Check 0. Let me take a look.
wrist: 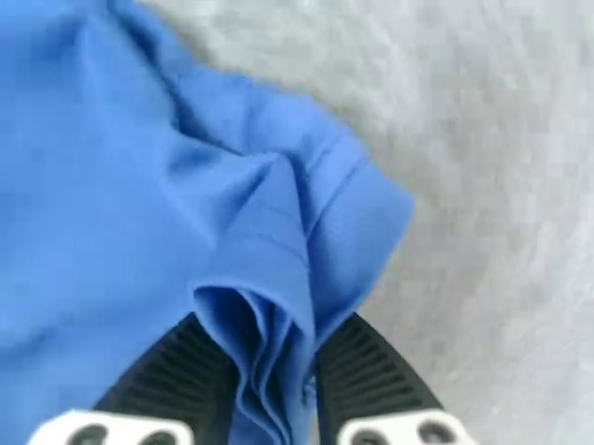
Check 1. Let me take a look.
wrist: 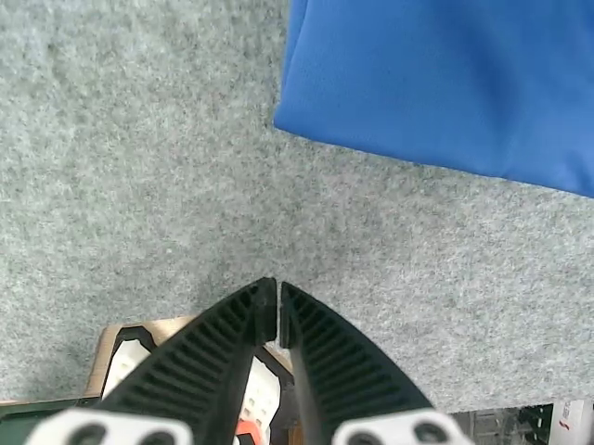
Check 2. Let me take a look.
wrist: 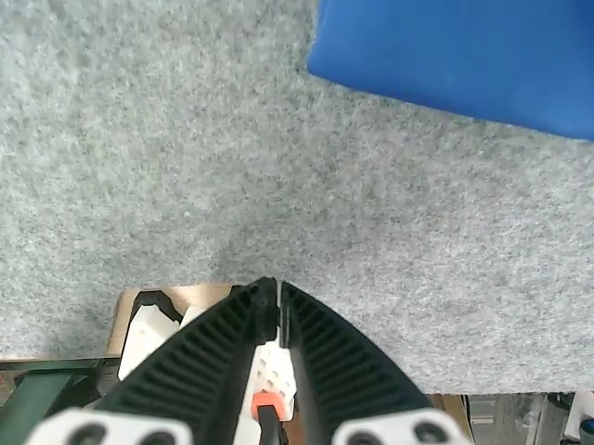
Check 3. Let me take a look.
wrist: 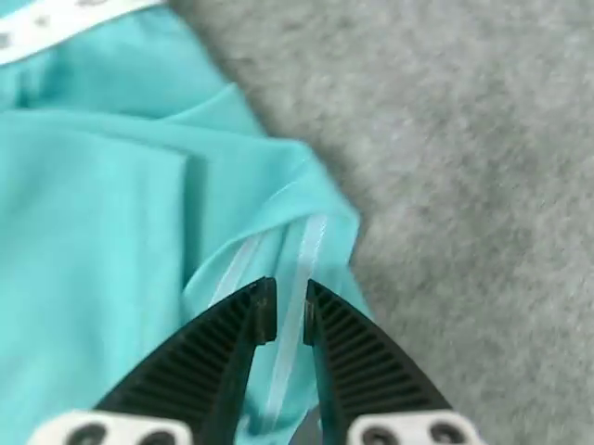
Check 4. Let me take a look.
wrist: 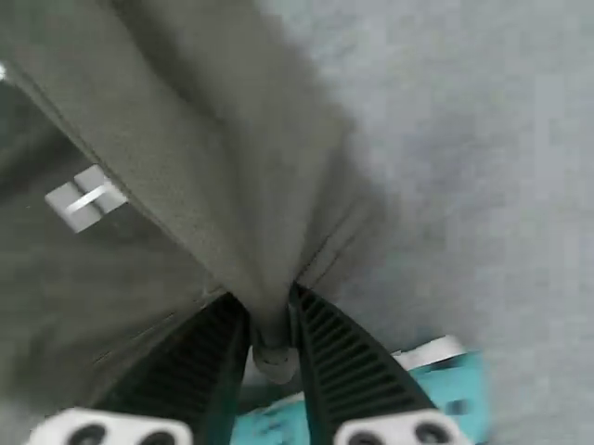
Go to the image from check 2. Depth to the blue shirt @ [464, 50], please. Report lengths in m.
About 0.142 m
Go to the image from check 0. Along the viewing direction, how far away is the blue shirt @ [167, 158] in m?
About 0.124 m
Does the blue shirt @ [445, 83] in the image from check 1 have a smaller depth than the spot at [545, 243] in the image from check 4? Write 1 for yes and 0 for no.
1
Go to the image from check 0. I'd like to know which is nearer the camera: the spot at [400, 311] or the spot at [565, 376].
The spot at [400, 311]
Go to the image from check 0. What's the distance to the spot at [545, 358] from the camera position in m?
About 0.209 m
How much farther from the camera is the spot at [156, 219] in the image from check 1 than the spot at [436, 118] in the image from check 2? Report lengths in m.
0.047 m
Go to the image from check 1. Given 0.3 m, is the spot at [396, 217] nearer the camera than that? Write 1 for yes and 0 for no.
1
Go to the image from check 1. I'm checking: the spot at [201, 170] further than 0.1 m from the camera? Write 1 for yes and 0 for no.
1
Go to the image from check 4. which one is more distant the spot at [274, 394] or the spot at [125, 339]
The spot at [274, 394]
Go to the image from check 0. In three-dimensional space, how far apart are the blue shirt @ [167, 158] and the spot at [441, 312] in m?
About 0.130 m
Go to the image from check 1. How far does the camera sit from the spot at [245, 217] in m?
About 0.220 m
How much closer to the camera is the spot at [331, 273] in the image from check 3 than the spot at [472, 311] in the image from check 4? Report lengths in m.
0.115 m
